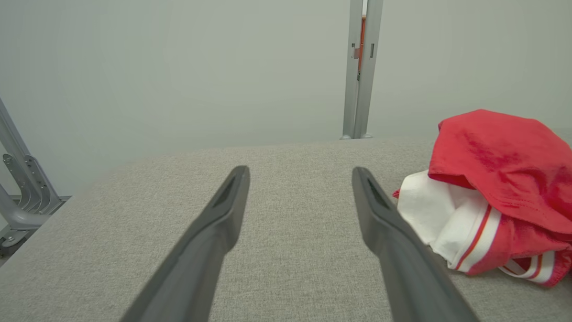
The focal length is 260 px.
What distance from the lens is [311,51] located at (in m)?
0.662

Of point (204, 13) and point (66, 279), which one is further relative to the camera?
point (204, 13)

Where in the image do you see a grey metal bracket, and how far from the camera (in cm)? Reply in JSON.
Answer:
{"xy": [19, 175], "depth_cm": 81.1}

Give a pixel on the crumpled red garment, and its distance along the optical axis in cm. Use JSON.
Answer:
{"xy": [507, 174], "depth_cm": 21.5}

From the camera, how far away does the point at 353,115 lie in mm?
754

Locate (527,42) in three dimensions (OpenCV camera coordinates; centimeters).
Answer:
(66.5, -32.6, 65.9)

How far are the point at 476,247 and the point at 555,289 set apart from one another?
0.083m

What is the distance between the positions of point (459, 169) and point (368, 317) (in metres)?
0.151

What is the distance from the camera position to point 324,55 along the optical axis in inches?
26.29

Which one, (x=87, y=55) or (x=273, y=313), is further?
(x=87, y=55)

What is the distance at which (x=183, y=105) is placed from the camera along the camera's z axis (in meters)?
0.723

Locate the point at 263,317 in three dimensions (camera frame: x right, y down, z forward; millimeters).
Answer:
(-18, 124, 201)

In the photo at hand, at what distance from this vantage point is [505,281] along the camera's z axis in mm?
210

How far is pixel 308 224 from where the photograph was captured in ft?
0.913

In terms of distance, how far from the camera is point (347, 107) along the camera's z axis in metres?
0.741

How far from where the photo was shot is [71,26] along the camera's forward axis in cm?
61.5

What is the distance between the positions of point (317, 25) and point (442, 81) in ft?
1.279

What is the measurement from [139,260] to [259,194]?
0.147 meters

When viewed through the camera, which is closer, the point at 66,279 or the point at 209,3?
the point at 66,279
